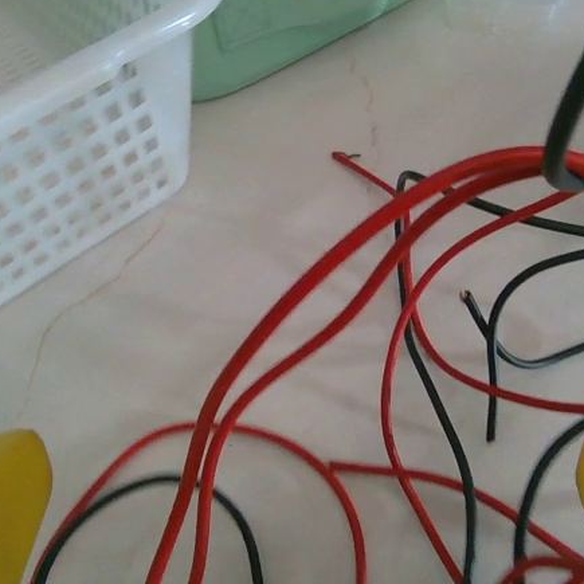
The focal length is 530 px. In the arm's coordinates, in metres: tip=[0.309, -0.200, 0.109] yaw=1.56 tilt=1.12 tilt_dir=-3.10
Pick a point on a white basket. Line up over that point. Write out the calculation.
White basket: pixel (31, 59)
Where the gripper would land: (342, 554)
Gap right in the image ≈ -0.190 m
Gap up in the image ≈ 0.288 m
Image right, in the arm's axes = (cos(yaw), sin(yaw)) = (cos(1.56), sin(1.56)) = (0.011, 1.000)
Image up, in the arm's axes = (-sin(yaw), cos(yaw)) = (-1.000, 0.011)
Move = gap right · image right + gap up · image up = -0.190 · (0.011, 1.000) + 0.288 · (-1.000, 0.011) = (-0.290, -0.187) m
Target = tip + move = (0.309, -0.200) + (-0.290, -0.187) = (0.019, -0.387) m
Distance to move = √((-0.290)² + (-0.187)²) = 0.345 m
Already lined up (within 0.02 m)? 0.345 ≥ 0.02, so no
